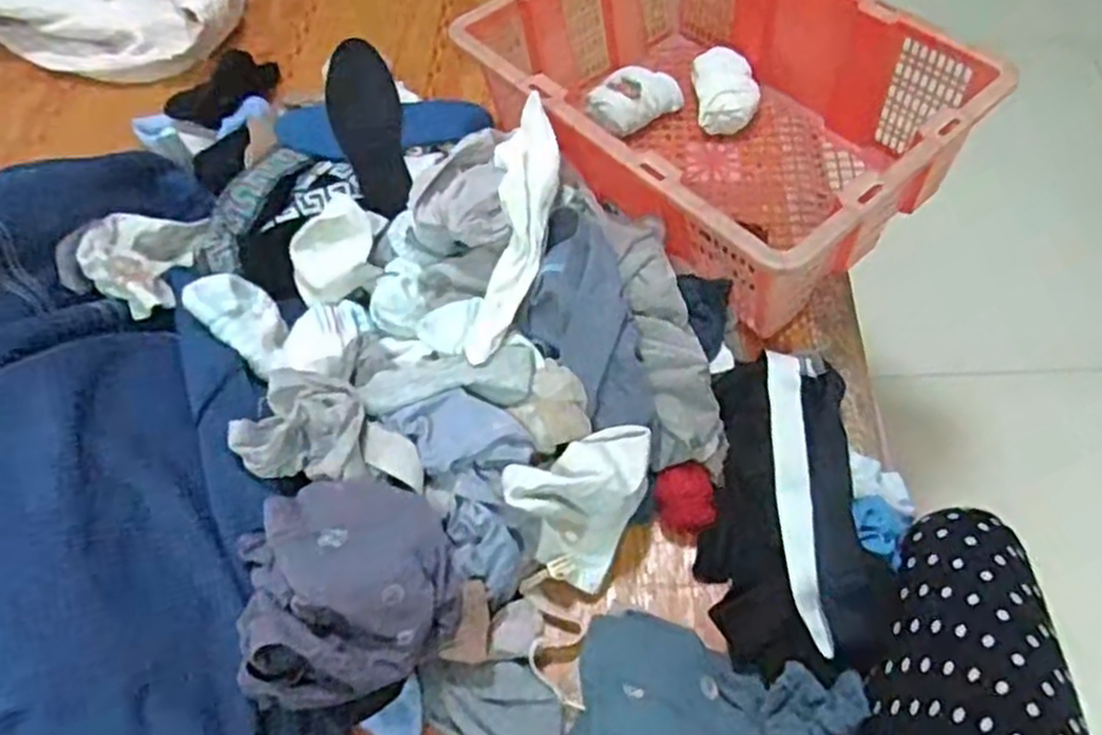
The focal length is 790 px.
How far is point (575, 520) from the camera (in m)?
0.57
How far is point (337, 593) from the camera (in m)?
0.52
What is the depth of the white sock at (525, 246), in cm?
69.1
